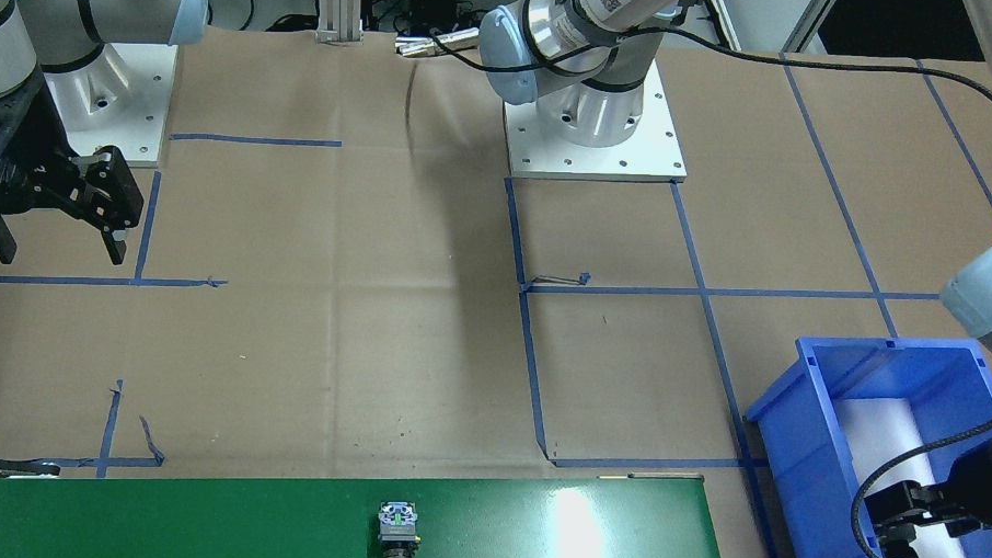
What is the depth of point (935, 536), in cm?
80.5
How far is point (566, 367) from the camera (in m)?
0.935
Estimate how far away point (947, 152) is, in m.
1.150
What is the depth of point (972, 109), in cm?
120.7
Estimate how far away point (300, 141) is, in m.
1.092
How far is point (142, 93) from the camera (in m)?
1.103
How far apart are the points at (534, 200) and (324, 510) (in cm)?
54.2
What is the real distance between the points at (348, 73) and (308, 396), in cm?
54.3
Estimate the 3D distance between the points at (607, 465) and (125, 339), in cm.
58.8
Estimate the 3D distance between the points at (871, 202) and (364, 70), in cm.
76.2
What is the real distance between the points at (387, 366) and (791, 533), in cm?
48.3
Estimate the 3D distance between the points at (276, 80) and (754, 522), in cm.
88.2
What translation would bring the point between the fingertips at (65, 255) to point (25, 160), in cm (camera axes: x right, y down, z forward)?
2.4, -5.0, -11.9
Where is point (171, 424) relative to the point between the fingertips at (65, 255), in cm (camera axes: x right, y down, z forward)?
2.2, 16.4, 23.1
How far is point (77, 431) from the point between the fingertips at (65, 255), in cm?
29.0
